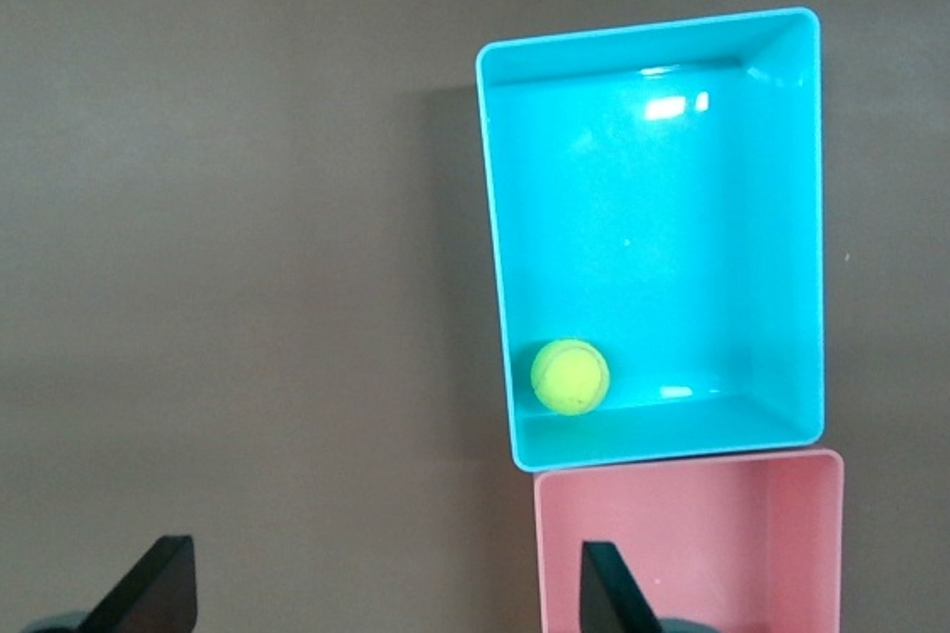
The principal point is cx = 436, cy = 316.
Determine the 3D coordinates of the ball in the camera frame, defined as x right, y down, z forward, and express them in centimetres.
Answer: [10.7, 4.8, 53.3]
